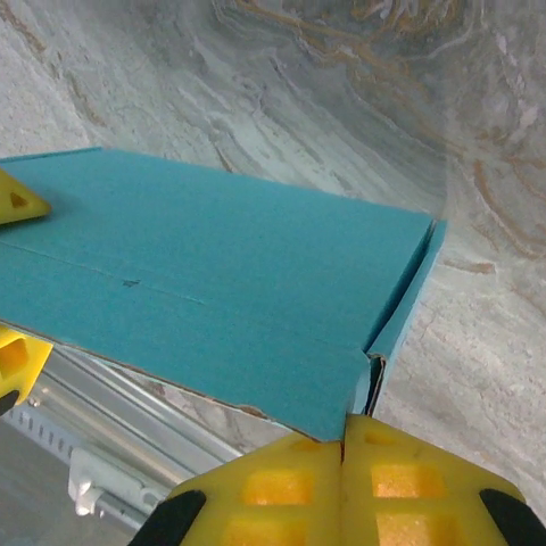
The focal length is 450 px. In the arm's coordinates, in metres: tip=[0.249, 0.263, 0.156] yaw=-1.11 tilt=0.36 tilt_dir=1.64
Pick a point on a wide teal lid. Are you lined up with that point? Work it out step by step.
Wide teal lid: pixel (200, 296)
Going straight down, the gripper lands at: (433, 262)
Offset right in the picture ≈ -0.042 m
Offset up in the picture ≈ 0.024 m, ignoring height (the point only appears below the landing spot because of the viewpoint)
Picture right, in the arm's axes = (cos(yaw), sin(yaw)) = (cos(-1.11), sin(-1.11)) = (0.445, -0.896)
Picture up, in the arm's axes = (-sin(yaw), cos(yaw)) = (0.896, 0.445)
Move = offset right · picture right + offset up · picture up = -0.042 · (0.445, -0.896) + 0.024 · (0.896, 0.445) = (0.003, 0.048) m
Goal = tip + move = (0.249, 0.263) + (0.003, 0.048) = (0.252, 0.311) m
Length of the move = √(0.003² + 0.048²) = 0.048 m
Lined up (within 0.02 m)? 0.048 ≥ 0.02, so no
